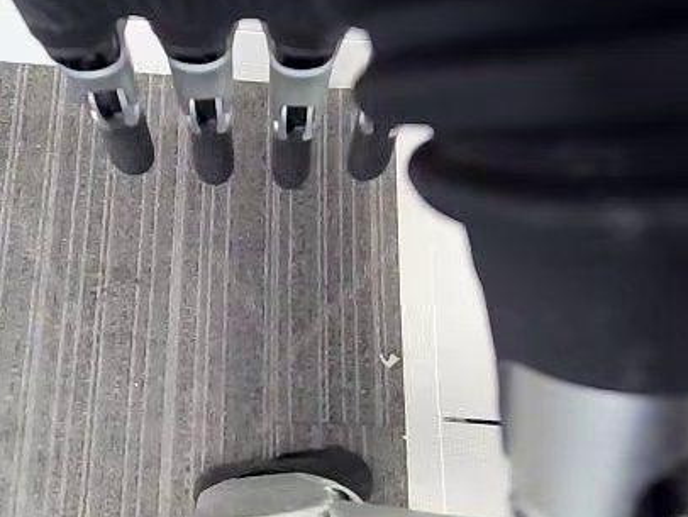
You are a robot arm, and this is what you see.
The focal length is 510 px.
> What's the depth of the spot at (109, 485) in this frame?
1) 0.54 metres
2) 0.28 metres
1)
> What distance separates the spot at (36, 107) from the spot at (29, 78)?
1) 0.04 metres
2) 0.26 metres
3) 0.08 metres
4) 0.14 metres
1)
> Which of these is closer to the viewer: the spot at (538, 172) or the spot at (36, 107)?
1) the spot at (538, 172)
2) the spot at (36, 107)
1)
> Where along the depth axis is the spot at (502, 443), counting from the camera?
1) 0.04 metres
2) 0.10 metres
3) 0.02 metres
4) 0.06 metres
2)
